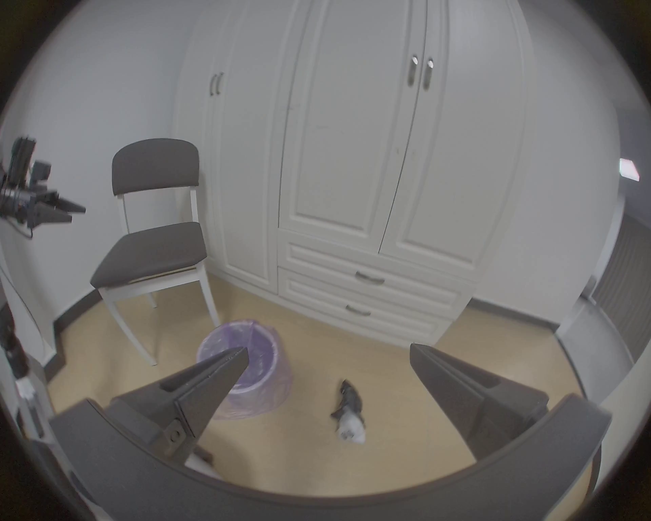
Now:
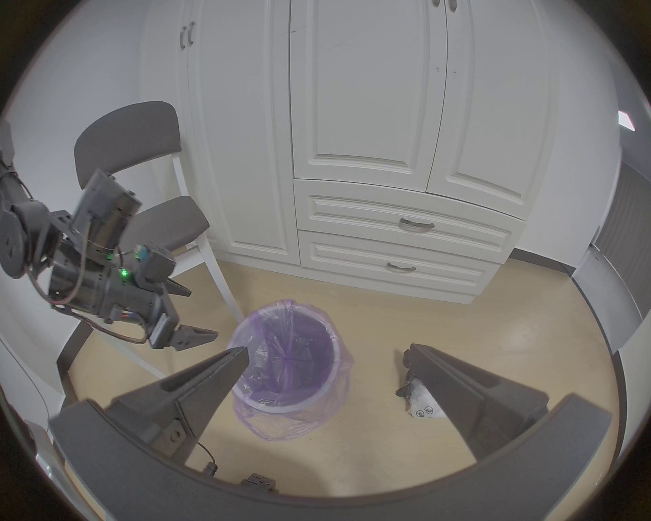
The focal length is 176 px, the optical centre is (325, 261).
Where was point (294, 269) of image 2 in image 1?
[273, 296]
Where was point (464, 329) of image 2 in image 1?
[412, 375]
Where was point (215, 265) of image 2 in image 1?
[206, 283]
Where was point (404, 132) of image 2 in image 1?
[363, 204]
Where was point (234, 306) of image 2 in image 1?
[215, 316]
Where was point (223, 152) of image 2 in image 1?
[230, 194]
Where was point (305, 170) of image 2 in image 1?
[287, 222]
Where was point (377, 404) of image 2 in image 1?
[311, 421]
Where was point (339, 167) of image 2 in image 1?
[311, 225]
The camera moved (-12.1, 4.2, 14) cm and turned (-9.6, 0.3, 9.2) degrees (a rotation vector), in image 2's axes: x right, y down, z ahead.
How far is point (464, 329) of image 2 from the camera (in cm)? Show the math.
In image 1: (412, 375)
Lens distortion: too large to triangulate
Depth ≈ 58.1 cm
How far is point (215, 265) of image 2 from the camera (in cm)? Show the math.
In image 1: (206, 283)
Lens distortion: too large to triangulate
Depth ≈ 37.9 cm
